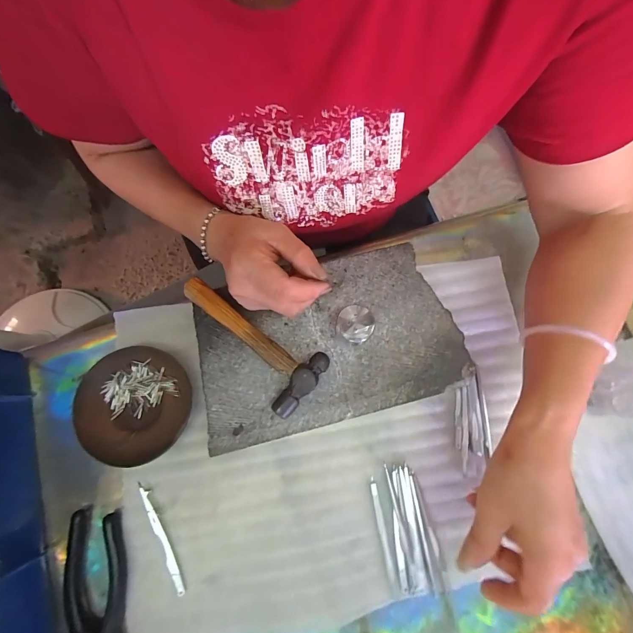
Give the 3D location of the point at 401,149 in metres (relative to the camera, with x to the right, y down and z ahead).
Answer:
(0.067, -0.131, 0.261)

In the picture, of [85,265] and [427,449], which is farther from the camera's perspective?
[85,265]

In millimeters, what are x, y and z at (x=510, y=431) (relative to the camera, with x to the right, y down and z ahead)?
(147, 87, 252)

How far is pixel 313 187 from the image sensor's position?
289 millimetres

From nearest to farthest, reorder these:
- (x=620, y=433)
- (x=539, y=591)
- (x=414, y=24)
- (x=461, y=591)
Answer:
(x=414, y=24), (x=539, y=591), (x=461, y=591), (x=620, y=433)

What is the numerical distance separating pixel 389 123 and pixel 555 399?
23.4cm

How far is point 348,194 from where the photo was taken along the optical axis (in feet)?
0.98

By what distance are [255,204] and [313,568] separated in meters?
0.34

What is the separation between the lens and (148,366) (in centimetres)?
35.6

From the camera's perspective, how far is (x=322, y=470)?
336 mm

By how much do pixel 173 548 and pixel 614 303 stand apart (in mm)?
440

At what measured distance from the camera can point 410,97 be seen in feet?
0.74

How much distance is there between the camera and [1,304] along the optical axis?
0.97 m

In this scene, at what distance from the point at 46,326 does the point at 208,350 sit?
809 millimetres

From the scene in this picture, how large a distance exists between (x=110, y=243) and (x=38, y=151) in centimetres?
27.5

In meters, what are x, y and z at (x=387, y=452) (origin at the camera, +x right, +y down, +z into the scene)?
(0.073, 0.139, 0.341)

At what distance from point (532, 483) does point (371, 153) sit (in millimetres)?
269

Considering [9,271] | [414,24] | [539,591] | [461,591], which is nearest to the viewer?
[414,24]

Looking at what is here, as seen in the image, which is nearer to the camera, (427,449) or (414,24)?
(414,24)

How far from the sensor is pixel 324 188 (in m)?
0.30

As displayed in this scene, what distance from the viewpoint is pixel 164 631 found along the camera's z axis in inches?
12.01

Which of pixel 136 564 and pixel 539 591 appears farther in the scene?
pixel 136 564

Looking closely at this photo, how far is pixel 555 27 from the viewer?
0.18m
